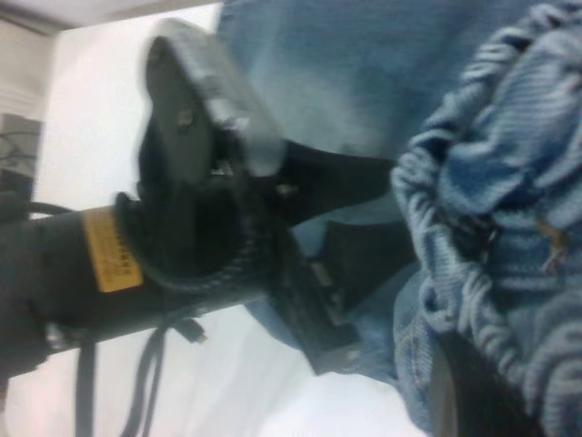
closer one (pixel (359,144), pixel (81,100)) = pixel (359,144)
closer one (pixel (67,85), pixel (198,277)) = pixel (198,277)
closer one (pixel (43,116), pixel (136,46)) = pixel (136,46)
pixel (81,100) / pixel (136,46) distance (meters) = 0.17
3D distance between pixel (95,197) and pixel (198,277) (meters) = 0.54
